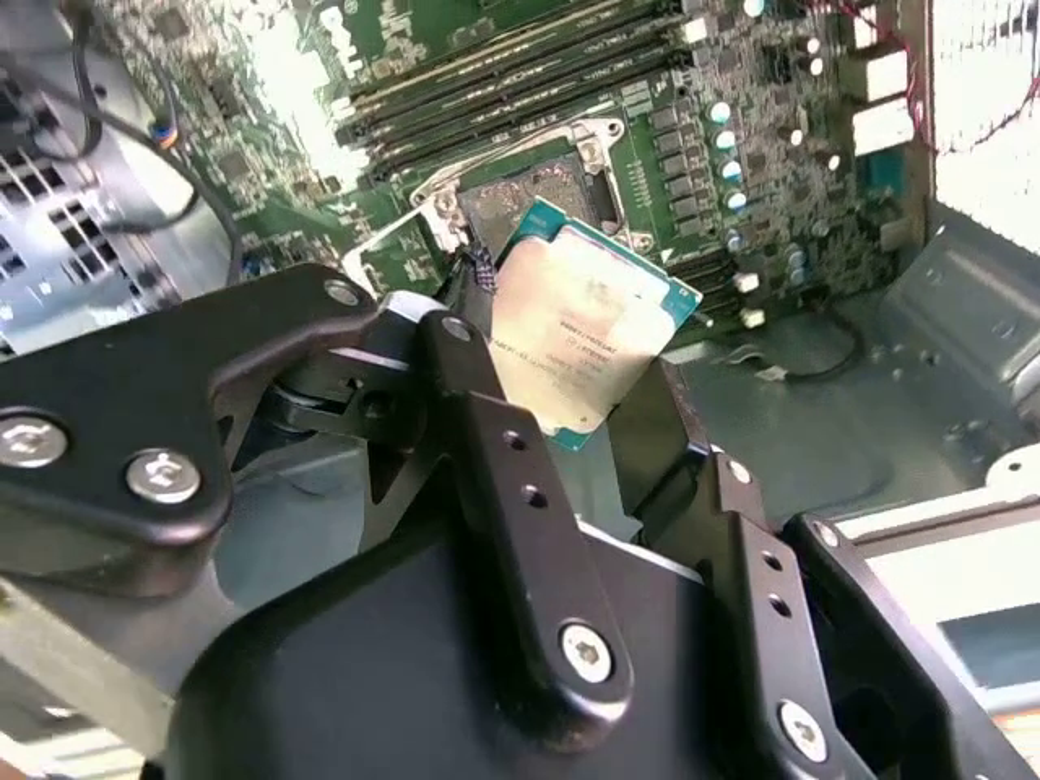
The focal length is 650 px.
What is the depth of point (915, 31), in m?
0.24
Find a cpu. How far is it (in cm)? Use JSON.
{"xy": [585, 333], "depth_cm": 15.3}
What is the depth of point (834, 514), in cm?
22.4
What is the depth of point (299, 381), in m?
0.10
